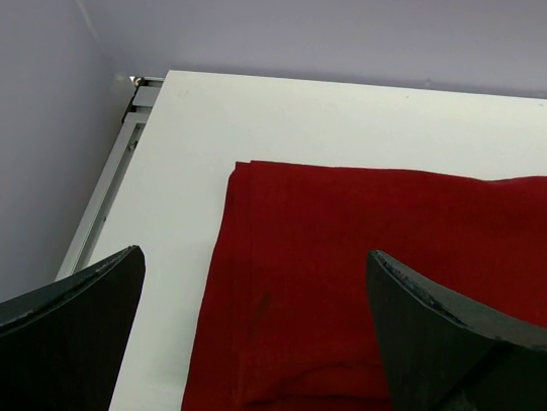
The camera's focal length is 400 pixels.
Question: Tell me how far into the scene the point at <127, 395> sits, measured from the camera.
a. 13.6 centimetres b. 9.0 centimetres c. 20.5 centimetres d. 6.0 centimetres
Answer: c. 20.5 centimetres

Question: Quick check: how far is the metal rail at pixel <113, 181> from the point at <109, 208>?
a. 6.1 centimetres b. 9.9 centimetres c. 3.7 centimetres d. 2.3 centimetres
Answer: d. 2.3 centimetres

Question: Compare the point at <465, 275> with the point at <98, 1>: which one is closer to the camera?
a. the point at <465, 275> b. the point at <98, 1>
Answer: a. the point at <465, 275>

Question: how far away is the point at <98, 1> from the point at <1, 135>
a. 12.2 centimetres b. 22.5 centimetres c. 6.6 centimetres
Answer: a. 12.2 centimetres

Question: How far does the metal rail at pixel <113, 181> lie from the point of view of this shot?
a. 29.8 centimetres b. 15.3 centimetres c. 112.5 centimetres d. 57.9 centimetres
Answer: a. 29.8 centimetres

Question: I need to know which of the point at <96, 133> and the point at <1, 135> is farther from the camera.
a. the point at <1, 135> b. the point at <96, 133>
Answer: b. the point at <96, 133>

